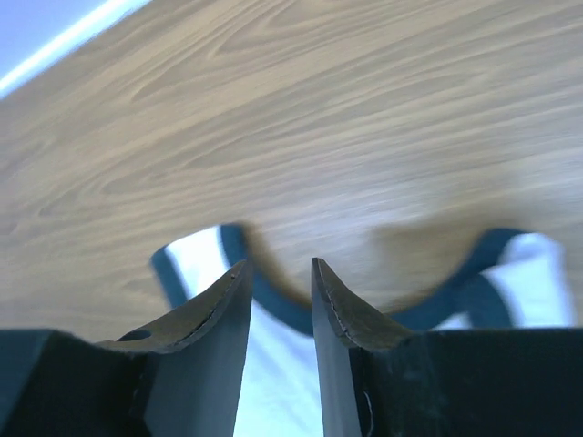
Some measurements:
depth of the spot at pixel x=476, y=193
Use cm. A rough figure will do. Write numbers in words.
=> nineteen centimetres
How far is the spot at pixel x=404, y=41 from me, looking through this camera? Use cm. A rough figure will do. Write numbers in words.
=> twenty centimetres
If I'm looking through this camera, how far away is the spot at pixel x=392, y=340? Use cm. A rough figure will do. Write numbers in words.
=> seven centimetres
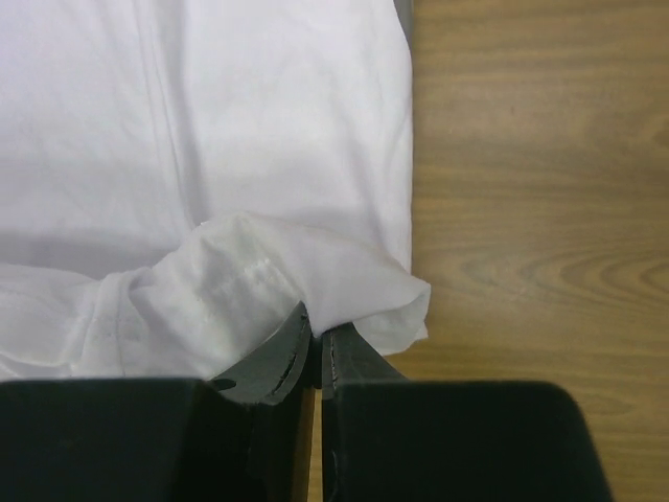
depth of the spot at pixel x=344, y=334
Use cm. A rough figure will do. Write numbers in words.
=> eleven centimetres
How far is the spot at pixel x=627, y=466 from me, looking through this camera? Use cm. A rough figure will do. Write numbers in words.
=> twenty-three centimetres
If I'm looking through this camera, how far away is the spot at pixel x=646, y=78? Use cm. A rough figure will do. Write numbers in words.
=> nineteen centimetres
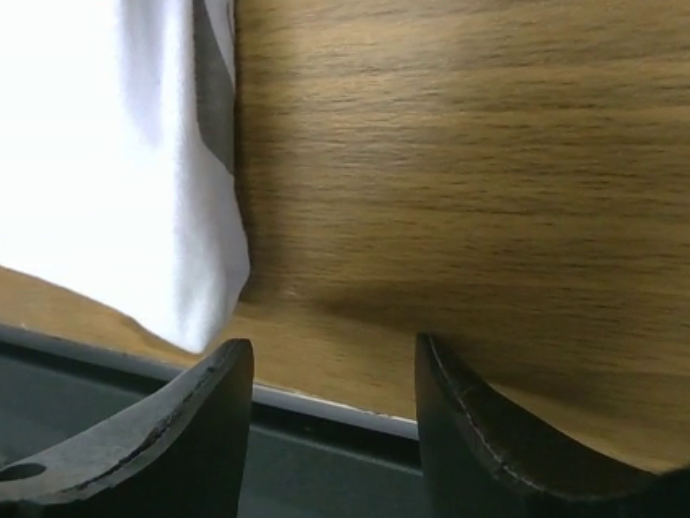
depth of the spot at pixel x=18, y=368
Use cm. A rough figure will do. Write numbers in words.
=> twenty-six centimetres
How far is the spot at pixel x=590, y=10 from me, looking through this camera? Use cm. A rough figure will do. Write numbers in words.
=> nine centimetres
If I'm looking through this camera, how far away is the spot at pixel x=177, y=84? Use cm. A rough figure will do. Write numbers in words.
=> twelve centimetres
